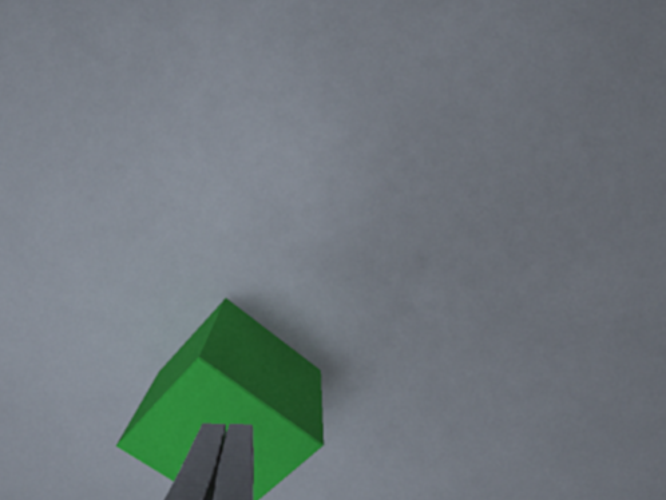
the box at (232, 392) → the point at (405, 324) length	112mm.
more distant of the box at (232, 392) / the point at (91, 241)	The point at (91, 241).
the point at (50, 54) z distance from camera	189mm.
